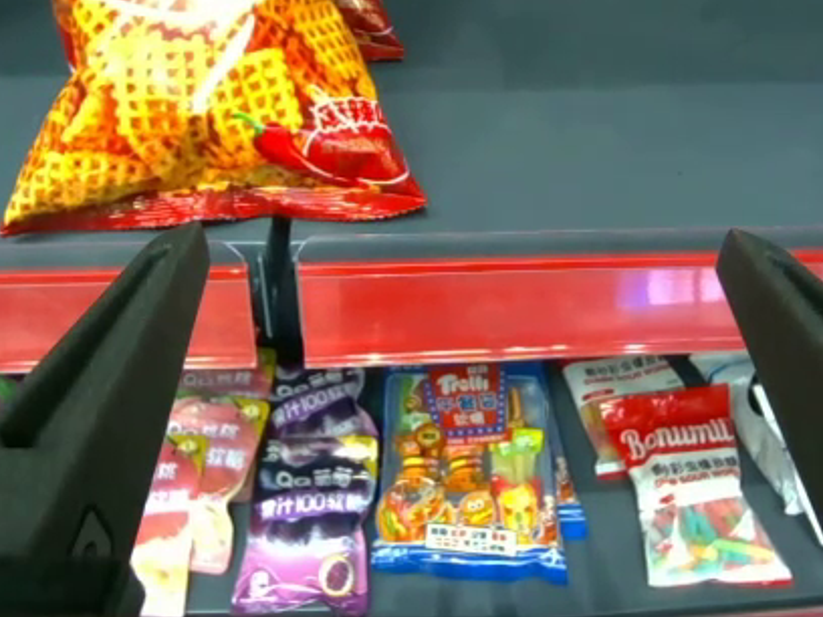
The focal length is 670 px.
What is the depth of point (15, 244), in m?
0.215
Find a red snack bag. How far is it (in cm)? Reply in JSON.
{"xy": [709, 545], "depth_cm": 48.9}
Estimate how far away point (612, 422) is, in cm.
54.1
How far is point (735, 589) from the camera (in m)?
0.476
